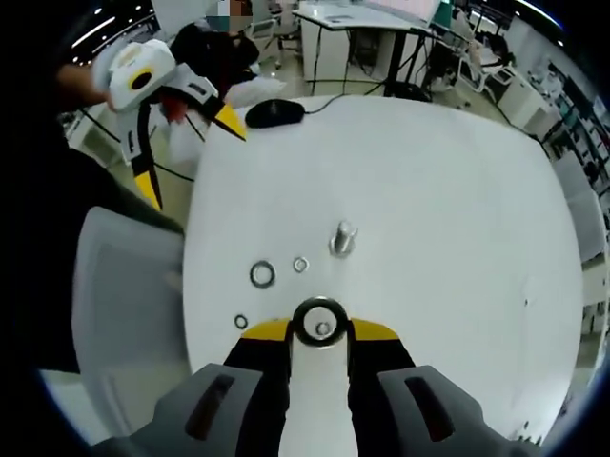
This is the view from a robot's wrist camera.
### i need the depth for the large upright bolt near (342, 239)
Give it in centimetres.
Close to 20.5 cm.

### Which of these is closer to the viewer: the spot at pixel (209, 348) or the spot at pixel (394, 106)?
It's the spot at pixel (209, 348).

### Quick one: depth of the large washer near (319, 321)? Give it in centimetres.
I'd say 22.6 cm.

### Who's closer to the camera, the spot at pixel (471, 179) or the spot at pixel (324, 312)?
I'd say the spot at pixel (324, 312).

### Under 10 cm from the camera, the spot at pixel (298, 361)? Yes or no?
no

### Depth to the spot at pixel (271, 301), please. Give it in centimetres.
Somewhere near 23.6 cm.

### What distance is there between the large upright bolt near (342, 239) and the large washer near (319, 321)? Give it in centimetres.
It's about 10.4 cm.

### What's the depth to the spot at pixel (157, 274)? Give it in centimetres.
Roughly 23.3 cm from the viewpoint.

